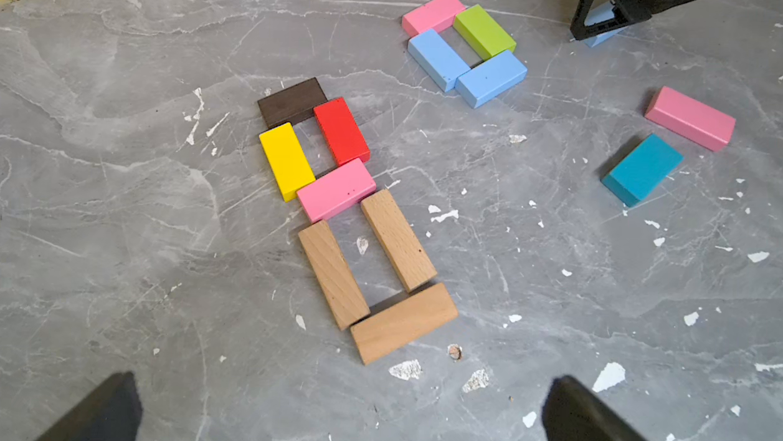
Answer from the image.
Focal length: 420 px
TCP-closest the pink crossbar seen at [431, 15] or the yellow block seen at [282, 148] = The yellow block
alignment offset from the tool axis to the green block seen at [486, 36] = 15 centimetres to the right; 0 centimetres up
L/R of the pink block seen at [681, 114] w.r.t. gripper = Right
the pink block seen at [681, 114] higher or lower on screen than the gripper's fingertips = Higher
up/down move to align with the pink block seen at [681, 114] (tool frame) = 4 centimetres down
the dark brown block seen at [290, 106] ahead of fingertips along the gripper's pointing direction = 30 centimetres
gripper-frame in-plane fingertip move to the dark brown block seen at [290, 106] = 4 centimetres to the left; 4 centimetres down
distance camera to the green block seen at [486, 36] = 40 centimetres
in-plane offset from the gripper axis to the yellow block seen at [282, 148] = 4 centimetres to the left; 7 centimetres down
